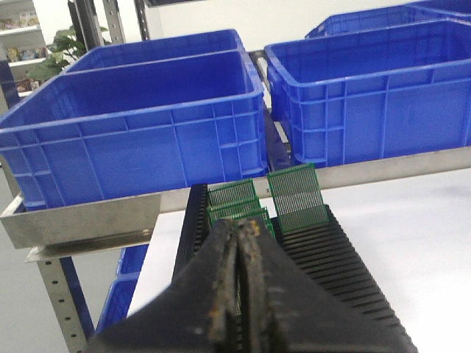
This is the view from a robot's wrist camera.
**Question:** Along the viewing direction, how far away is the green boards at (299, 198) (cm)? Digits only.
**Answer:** 44.5

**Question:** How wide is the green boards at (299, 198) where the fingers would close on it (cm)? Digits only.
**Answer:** 5.8

